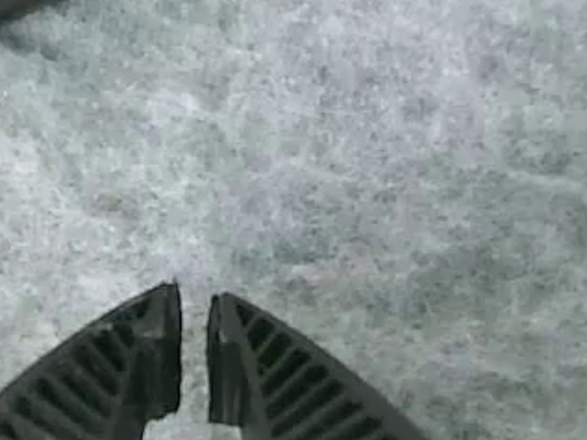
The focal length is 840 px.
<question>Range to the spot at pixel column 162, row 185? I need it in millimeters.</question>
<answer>149mm</answer>
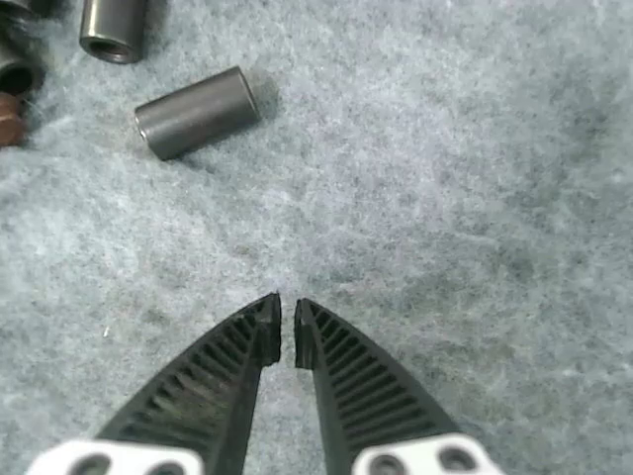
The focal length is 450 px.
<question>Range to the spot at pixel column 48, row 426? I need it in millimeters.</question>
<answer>149mm</answer>
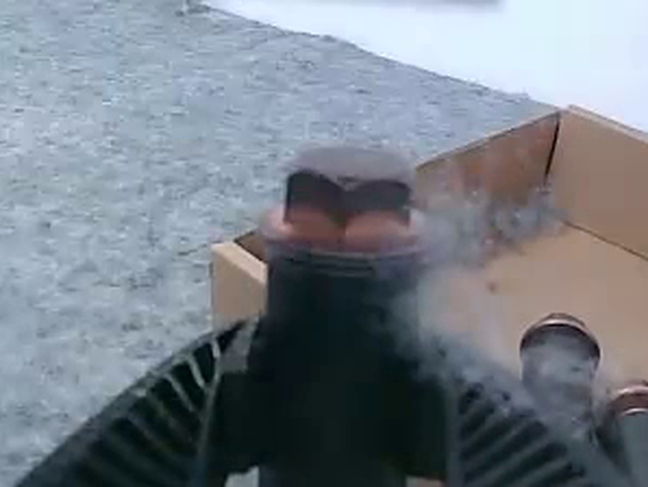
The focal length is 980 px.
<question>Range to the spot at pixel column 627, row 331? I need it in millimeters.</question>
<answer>316mm</answer>
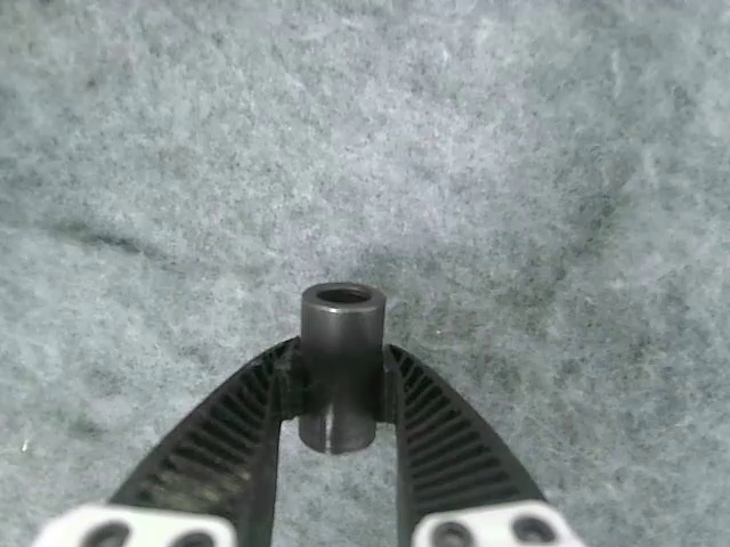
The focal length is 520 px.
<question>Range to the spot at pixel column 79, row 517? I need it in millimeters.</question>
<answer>68mm</answer>
